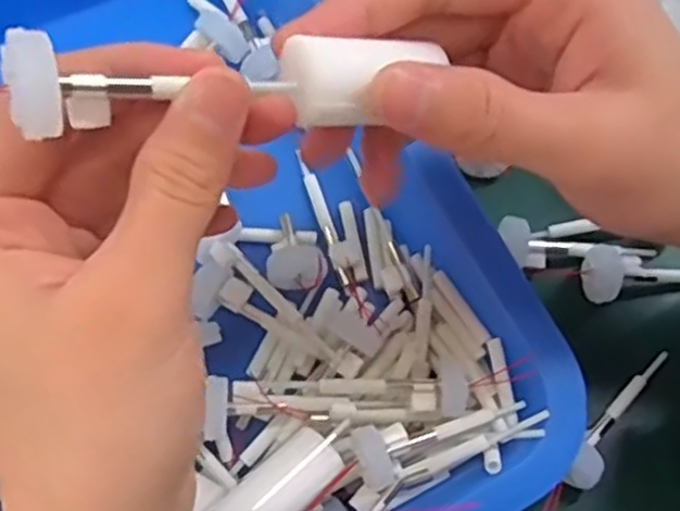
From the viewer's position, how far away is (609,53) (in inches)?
7.66

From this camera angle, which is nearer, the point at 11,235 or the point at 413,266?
the point at 11,235

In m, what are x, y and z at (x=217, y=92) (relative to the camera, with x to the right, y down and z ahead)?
(-0.026, -0.034, 0.175)

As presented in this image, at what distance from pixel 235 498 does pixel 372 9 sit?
14.8 cm

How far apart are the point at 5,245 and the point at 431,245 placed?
0.149 metres

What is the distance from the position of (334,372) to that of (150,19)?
0.582ft

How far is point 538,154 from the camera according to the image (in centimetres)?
19.1

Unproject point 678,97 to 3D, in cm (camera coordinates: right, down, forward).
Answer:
(8.4, -3.8, 19.3)

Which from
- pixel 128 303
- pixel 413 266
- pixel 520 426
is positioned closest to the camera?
pixel 128 303

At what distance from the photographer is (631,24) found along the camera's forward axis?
0.634 ft

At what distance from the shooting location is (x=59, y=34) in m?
0.331

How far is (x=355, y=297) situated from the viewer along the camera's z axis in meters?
0.277

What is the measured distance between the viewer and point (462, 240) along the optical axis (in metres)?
0.263

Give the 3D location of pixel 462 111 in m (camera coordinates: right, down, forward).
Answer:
(0.030, -0.033, 0.188)

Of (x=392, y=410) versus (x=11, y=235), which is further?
(x=392, y=410)

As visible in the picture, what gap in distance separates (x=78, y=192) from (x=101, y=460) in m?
0.070

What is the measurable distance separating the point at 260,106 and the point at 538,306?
0.403 feet

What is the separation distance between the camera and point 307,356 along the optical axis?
26.6 cm

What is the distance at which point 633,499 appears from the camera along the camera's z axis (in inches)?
10.28

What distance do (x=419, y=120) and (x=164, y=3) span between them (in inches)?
7.42

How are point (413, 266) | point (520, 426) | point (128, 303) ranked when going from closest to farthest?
point (128, 303) → point (520, 426) → point (413, 266)

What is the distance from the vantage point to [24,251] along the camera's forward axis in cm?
17.1
